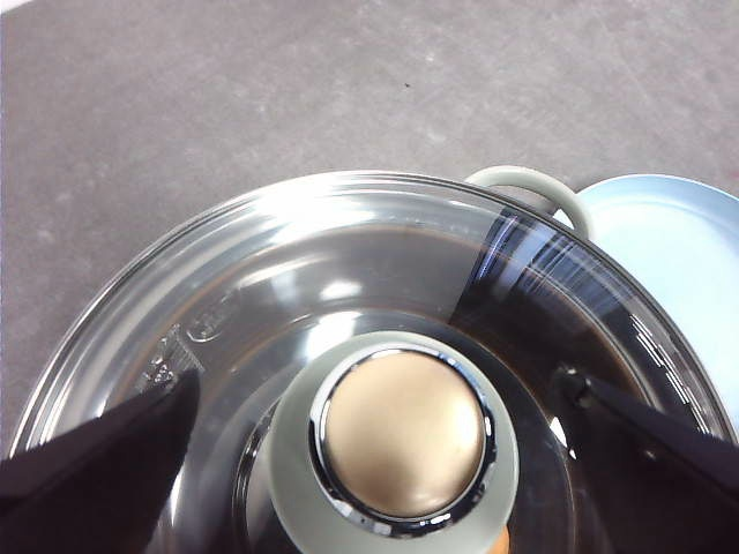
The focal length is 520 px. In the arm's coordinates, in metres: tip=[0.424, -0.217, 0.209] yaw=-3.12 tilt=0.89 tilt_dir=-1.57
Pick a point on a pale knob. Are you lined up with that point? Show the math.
Pale knob: pixel (404, 421)
Spot straight below the gripper: (377, 385)
Gap right in the picture ≈ 0.007 m
Gap up in the picture ≈ -0.009 m
Picture right, in the arm's axes = (cos(yaw), sin(yaw)) = (cos(-3.12), sin(-3.12)) = (-1.000, -0.022)
Picture up, in the arm's axes = (-sin(yaw), cos(yaw)) = (0.022, -1.000)
Move = gap right × picture right + gap up × picture up = 0.007 × (-1.000, -0.022) + (-0.009) × (0.022, -1.000) = (-0.007, 0.009) m
New position = tip + move = (0.424, -0.217) + (-0.007, 0.009) = (0.417, -0.208) m
Distance to move = √((-0.007)² + 0.009²) = 0.011 m
Lined up (within 0.02 m)? 0.011 < 0.02, so yes
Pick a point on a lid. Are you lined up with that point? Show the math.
Lid: pixel (306, 264)
Spot straight below the gripper: (377, 385)
Gap right in the picture ≈ -0.030 m
Gap up in the picture ≈ 0.079 m
Picture right, in the arm's axes = (cos(yaw), sin(yaw)) = (cos(-3.12), sin(-3.12)) = (-1.000, -0.022)
Picture up, in the arm's axes = (-sin(yaw), cos(yaw)) = (0.022, -1.000)
Move = gap right × picture right + gap up × picture up = -0.030 × (-1.000, -0.022) + 0.079 × (0.022, -1.000) = (0.032, -0.078) m
New position = tip + move = (0.424, -0.217) + (0.032, -0.078) = (0.456, -0.295) m
Distance to move = √(0.032² + (-0.078)²) = 0.084 m
Lined up (within 0.02 m)? 0.084 ≥ 0.02, so no
